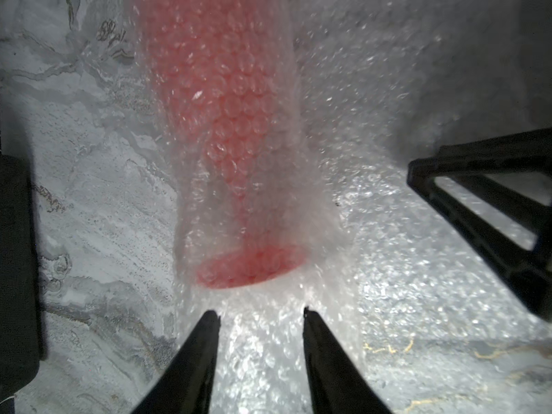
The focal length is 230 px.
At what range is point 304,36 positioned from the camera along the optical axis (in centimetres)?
16.8

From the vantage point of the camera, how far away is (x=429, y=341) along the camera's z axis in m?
0.169

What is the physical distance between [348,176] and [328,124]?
39mm

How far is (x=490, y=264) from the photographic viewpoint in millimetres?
110

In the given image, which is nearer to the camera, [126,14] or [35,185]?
[126,14]

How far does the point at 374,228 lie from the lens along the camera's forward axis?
170mm

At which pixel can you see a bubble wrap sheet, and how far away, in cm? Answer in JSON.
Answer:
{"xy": [420, 268], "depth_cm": 16.6}

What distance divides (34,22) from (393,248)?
1.339 ft

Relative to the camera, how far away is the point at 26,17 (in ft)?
0.753

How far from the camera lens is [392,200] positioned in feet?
0.543

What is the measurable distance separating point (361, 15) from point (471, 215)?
0.454 feet

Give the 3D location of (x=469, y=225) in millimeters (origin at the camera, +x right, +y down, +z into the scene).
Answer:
(92, 8, 117)

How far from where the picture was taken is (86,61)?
214 millimetres

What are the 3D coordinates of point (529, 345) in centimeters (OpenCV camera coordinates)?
(15.6, 8.0, 15.7)

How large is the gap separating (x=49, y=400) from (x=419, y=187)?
433mm

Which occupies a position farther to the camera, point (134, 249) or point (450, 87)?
point (134, 249)

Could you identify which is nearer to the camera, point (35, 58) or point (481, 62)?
point (481, 62)

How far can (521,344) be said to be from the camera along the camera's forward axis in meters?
0.157
